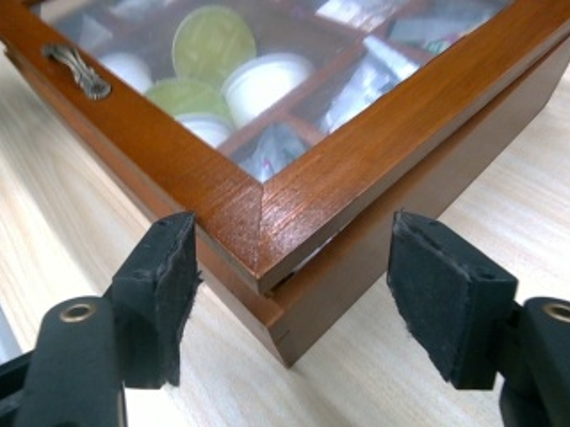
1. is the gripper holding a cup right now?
no, it isn't
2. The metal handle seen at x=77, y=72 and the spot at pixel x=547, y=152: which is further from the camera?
the spot at pixel x=547, y=152
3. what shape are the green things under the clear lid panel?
round
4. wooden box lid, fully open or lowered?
lowered
